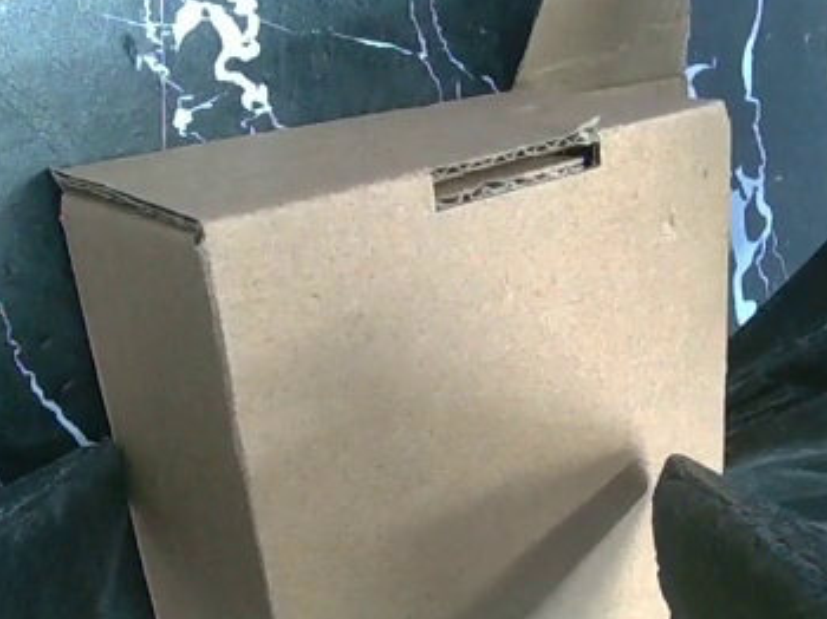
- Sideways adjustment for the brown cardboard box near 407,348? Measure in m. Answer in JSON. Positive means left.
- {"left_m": -0.004}
